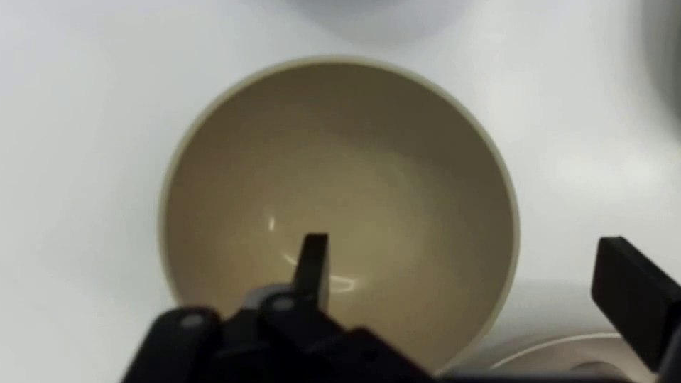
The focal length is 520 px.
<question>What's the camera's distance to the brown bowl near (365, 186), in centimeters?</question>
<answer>About 27.8 centimeters.</answer>
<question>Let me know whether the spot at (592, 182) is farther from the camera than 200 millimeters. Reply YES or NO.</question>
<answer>YES</answer>
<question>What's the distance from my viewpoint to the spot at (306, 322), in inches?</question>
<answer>Around 4.2 inches.</answer>
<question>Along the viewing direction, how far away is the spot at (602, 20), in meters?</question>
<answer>Looks like 0.261 meters.</answer>
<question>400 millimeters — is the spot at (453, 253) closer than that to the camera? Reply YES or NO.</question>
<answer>YES</answer>
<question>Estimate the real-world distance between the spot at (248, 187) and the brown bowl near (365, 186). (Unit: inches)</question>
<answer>My estimate is 2.4 inches.</answer>
